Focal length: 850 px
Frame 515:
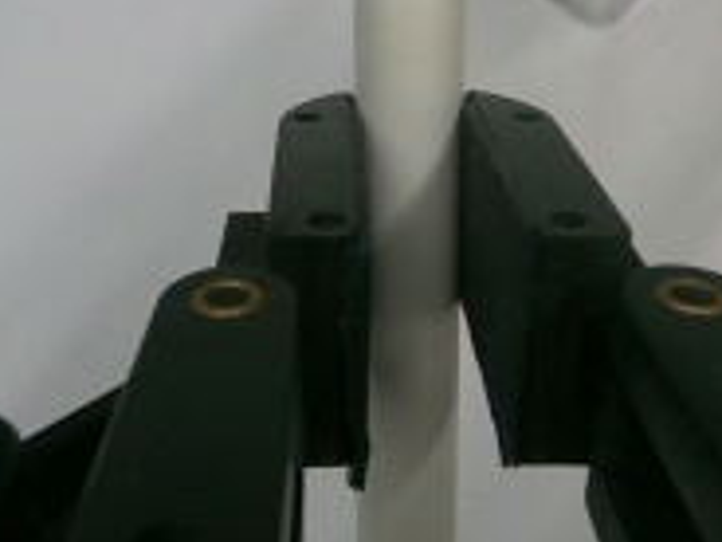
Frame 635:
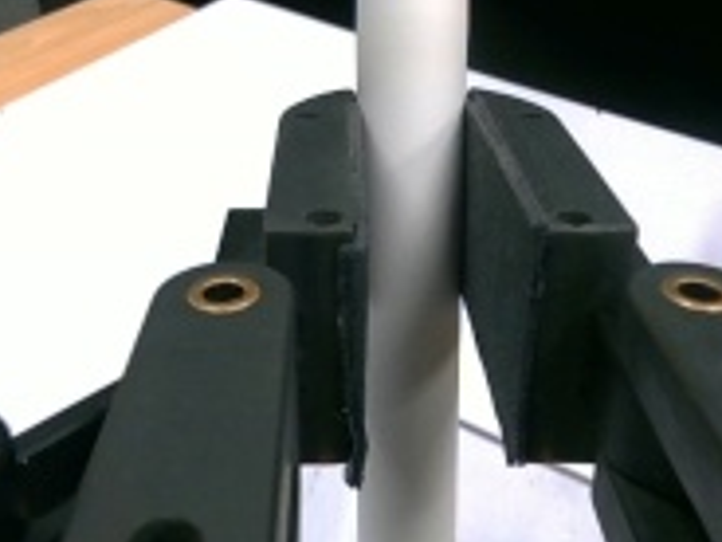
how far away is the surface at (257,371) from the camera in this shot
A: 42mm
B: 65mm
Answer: B
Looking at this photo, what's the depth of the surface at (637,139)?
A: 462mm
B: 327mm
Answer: A
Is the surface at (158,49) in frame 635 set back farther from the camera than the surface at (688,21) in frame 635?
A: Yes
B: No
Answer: B
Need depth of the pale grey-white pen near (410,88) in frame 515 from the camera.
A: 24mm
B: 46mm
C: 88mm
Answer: C
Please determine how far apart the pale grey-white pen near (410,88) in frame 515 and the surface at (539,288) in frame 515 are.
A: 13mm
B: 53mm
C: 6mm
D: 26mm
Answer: D
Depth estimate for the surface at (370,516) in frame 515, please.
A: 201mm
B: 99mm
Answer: B
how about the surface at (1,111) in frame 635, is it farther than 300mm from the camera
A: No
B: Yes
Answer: B
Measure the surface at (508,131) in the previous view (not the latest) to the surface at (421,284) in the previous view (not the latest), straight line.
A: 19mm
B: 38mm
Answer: A
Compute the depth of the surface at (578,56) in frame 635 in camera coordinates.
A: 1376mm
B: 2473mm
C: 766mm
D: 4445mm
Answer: C
